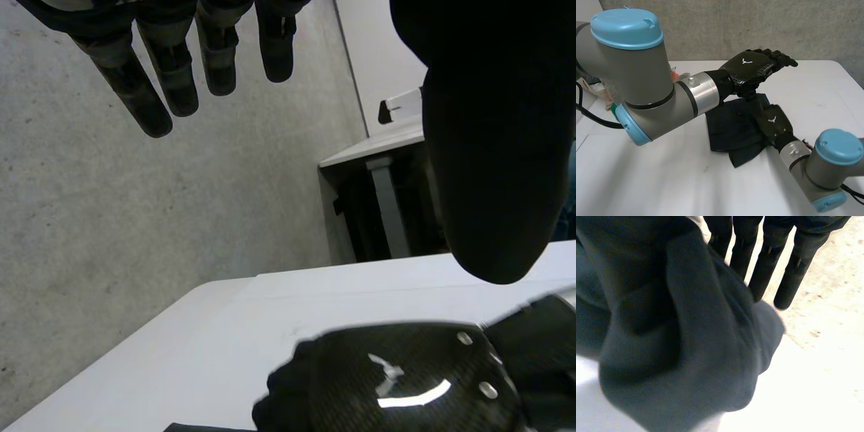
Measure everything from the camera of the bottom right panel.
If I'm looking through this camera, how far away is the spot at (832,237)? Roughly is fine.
~51cm
